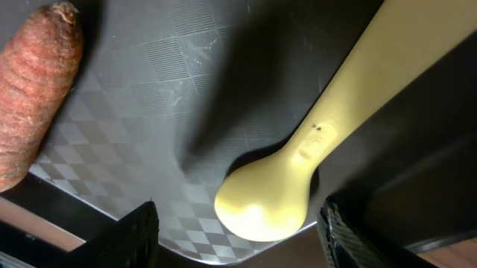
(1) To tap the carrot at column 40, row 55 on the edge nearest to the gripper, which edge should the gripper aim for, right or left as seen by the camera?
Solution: right
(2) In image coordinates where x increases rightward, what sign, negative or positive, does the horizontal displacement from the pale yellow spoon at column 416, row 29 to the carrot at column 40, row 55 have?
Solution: negative
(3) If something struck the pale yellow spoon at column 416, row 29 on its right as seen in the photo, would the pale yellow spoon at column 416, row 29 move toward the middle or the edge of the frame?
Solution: the middle
